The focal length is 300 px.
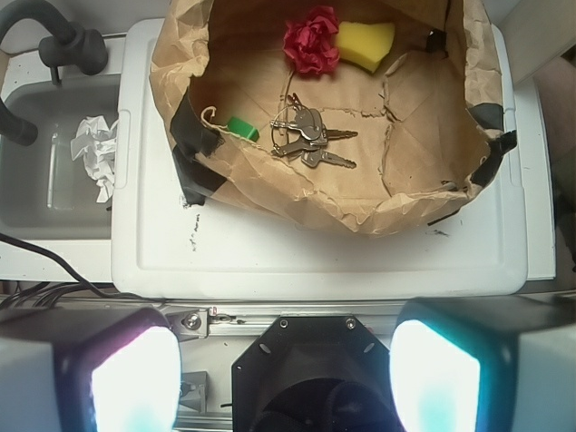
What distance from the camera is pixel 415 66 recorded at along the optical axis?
30.2cm

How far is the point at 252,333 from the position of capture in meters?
0.28

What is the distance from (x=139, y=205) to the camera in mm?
290

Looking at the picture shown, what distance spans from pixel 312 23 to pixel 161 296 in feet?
0.94

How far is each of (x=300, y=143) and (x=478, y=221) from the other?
0.638 feet

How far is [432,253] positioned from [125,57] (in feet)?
1.24

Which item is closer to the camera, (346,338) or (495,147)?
(495,147)

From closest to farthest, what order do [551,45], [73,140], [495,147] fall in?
[495,147], [551,45], [73,140]

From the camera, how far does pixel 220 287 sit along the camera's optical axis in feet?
0.93

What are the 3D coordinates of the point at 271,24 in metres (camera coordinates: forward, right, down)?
(0.295, -0.016, -0.192)

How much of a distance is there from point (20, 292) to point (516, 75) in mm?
568

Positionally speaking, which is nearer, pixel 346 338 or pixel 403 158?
pixel 346 338

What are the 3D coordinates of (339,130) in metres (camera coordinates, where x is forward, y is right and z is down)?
(0.302, 0.052, -0.086)

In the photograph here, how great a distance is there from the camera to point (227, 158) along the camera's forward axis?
0.18 meters

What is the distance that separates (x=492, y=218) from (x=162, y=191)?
33.3 cm

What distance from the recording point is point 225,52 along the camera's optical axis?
11.87 inches

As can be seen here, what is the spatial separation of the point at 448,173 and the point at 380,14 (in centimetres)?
16.8

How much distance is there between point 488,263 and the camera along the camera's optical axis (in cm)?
29.5

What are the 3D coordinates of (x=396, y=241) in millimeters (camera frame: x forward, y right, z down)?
(294, 106, 25)

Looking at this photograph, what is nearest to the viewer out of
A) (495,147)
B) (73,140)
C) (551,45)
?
(495,147)

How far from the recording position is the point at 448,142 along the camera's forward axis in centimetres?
29.3

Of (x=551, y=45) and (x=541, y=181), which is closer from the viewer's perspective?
(x=551, y=45)

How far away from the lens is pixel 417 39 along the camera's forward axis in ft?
0.98
